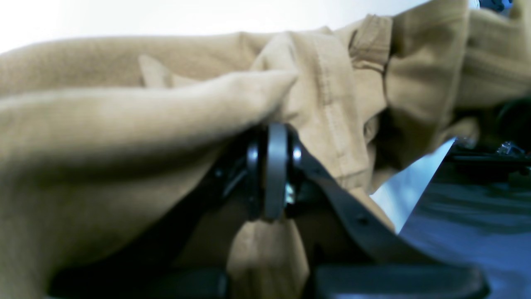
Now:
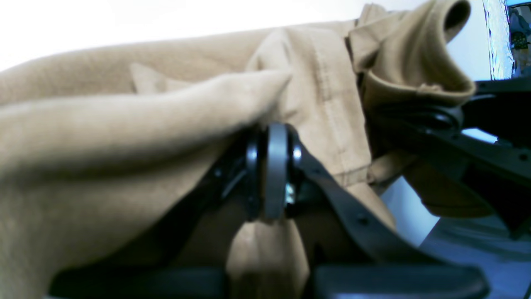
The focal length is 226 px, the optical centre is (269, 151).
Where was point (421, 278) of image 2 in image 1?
on the gripper
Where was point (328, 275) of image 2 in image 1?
on the gripper
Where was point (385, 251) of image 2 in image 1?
on the gripper
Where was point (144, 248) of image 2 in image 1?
on the gripper
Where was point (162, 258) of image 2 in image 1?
on the gripper
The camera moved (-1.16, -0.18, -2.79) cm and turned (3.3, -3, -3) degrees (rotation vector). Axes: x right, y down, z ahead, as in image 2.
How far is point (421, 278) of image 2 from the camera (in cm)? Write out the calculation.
In image 1: it moves with the camera, so can't triangulate
Depth by eye ≈ 3.9 cm
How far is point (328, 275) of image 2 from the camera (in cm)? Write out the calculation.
In image 1: it moves with the camera, so can't triangulate
Depth by eye ≈ 3.9 cm
